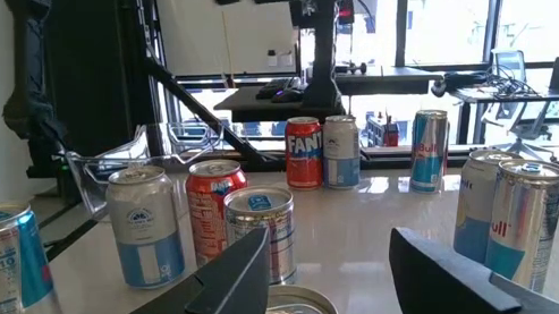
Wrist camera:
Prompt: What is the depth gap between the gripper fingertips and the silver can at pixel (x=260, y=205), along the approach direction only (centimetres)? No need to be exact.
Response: 15

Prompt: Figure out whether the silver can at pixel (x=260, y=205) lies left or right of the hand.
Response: left

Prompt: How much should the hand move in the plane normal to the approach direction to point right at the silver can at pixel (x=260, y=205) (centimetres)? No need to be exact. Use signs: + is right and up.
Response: [-4, -6]

